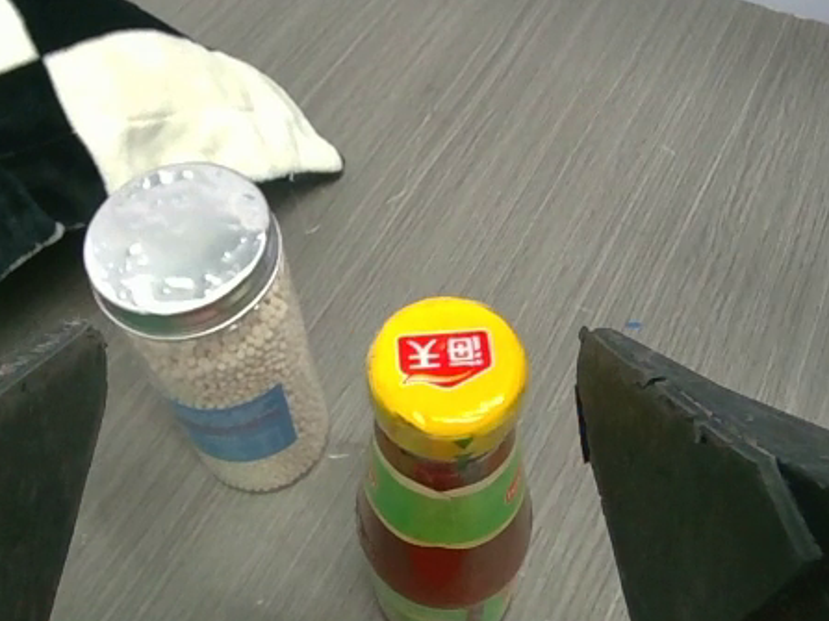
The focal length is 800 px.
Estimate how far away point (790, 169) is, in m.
0.418
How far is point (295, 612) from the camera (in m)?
0.313
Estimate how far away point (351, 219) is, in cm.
42.3
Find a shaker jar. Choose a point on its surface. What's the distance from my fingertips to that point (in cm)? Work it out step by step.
Where the fingertips would meet: at (339, 345), depth ≈ 14.9 cm
Shaker jar: at (182, 253), depth ≈ 23.3 cm
Forward = object depth - fingertip depth = 23.3 - 14.9 = 8.4 cm
Right of the fingertips ≈ -4.7 cm
Down from the fingertips ≈ -1.7 cm
Straight-line distance = sqrt(forward^2 + right^2 + down^2) = sqrt(8.4^2 + (-4.7)^2 + (-1.7)^2) = 9.8 cm
